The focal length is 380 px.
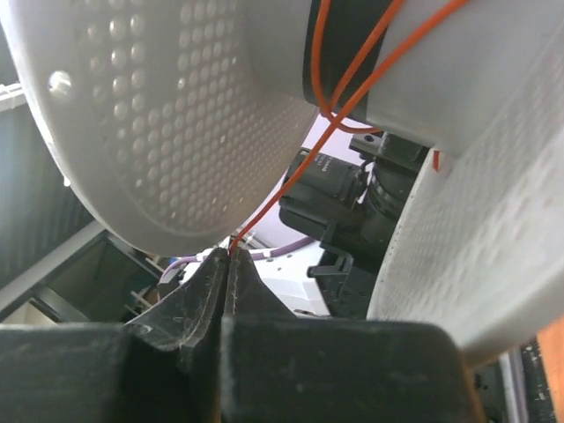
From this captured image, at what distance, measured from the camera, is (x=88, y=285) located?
3.508 m

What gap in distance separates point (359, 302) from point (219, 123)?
28.0cm

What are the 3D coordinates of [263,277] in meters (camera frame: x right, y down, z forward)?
(-0.020, 0.068, 0.393)

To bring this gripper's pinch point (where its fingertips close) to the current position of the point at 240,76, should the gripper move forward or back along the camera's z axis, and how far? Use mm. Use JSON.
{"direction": "back", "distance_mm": 50}

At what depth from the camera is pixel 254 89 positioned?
10.7 centimetres

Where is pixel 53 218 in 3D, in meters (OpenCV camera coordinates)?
(-2.027, 0.067, 3.148)

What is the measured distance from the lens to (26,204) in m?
2.768

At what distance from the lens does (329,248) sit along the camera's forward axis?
336 mm

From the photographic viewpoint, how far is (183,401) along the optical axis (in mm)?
60

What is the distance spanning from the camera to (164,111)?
2.91 inches

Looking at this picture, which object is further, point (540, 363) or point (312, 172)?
point (540, 363)

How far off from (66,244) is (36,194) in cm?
71.6

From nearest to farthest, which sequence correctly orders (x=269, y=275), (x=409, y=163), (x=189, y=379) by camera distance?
(x=189, y=379) → (x=409, y=163) → (x=269, y=275)

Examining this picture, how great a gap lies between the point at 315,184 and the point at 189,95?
237 millimetres

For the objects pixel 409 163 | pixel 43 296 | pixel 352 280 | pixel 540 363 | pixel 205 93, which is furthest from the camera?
pixel 43 296

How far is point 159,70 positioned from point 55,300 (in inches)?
146.76

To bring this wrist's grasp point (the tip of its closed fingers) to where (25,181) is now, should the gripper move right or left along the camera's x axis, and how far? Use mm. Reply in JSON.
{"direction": "left", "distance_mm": 1910}

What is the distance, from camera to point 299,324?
0.112ft

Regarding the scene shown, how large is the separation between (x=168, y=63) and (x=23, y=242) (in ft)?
11.877

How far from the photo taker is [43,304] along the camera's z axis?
3.056 m

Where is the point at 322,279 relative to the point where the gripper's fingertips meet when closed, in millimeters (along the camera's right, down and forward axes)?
(58, 45, 205)

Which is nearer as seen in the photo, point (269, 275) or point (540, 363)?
point (269, 275)

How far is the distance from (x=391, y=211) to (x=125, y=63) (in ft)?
0.818

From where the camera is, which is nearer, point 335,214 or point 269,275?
point 335,214

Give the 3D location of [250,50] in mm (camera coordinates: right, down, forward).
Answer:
(-8, -43, 99)

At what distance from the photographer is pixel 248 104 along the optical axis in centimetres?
10.7

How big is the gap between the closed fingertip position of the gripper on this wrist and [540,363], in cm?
45.2
